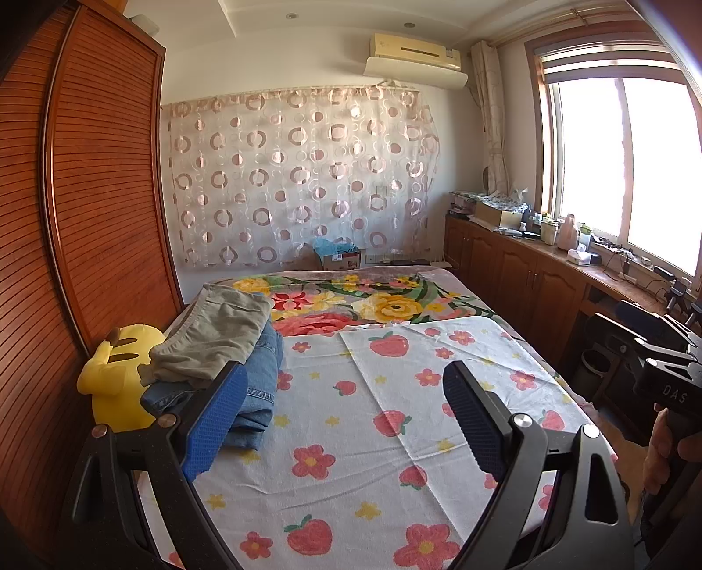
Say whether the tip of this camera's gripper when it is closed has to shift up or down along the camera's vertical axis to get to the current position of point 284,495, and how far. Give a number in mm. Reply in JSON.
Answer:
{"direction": "down", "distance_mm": 205}

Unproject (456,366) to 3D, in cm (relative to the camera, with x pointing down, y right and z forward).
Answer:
(2.8, 4.4, 9.8)

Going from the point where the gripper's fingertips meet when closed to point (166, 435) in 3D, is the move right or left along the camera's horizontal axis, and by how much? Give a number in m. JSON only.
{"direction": "left", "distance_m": 0.054}

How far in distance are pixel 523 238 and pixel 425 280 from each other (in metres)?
0.853

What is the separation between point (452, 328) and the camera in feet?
1.919

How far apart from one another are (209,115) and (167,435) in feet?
8.095

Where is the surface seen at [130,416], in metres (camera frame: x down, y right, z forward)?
(0.274, -0.486, 0.426)

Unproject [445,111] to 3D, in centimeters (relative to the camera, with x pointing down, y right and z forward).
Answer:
(-168.8, 92.5, 194.1)

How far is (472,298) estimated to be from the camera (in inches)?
52.87

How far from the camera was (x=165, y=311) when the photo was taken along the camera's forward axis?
1.147 m

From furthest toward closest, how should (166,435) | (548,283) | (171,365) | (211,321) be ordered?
(548,283)
(211,321)
(171,365)
(166,435)

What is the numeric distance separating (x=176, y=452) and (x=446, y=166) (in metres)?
2.642

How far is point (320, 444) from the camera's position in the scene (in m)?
0.333

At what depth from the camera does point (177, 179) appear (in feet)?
6.025

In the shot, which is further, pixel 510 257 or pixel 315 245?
pixel 315 245

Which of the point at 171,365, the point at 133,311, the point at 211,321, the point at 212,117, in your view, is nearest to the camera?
the point at 171,365

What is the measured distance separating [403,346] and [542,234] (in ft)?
5.856

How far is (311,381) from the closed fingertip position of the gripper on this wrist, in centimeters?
34.6

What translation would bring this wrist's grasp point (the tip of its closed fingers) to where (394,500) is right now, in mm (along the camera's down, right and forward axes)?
(206, 59, 120)

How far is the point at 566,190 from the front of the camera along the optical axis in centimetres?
146.2

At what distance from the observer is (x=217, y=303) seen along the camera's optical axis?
44.8 cm

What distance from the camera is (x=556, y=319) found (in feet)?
4.140

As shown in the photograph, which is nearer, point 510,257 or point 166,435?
point 166,435

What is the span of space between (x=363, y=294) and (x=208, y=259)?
1.545 metres

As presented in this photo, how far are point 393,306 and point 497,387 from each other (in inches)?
34.38

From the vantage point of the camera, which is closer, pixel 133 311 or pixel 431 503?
pixel 431 503

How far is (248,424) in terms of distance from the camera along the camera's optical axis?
1.002ft
